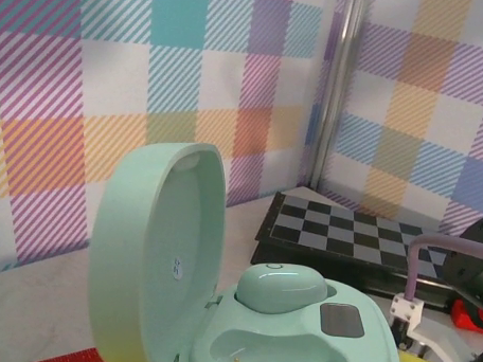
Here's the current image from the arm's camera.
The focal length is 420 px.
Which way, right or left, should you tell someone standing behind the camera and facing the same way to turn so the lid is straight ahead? Left
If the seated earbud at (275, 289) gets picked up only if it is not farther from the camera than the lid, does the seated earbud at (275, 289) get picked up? No
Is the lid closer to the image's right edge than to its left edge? No
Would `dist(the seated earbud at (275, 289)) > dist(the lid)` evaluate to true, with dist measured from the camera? Yes
